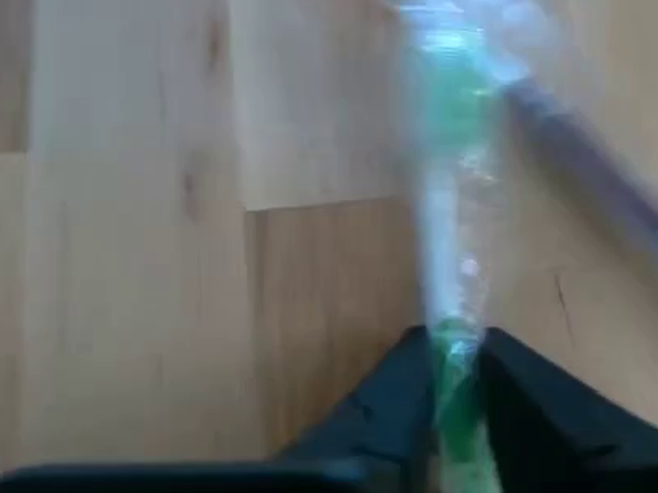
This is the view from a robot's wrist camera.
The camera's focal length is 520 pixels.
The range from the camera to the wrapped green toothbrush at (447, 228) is 3.8 inches.
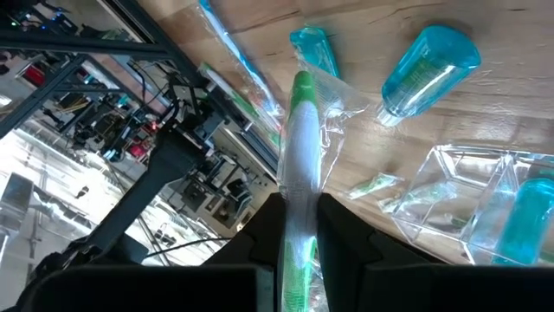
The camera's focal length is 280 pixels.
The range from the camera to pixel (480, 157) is 9.1 inches.
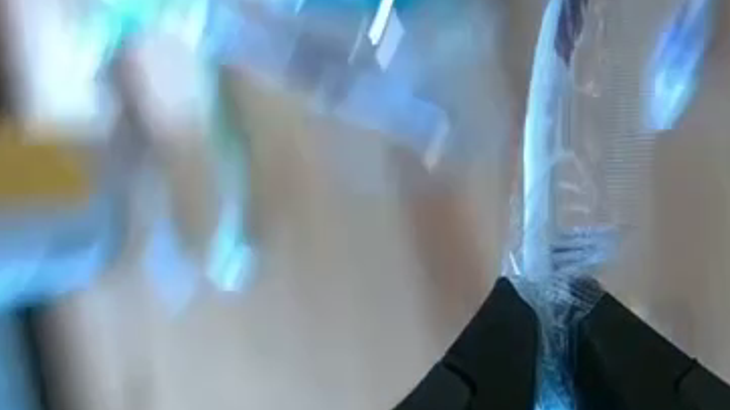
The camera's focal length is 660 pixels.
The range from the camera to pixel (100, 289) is 20.2 inches.
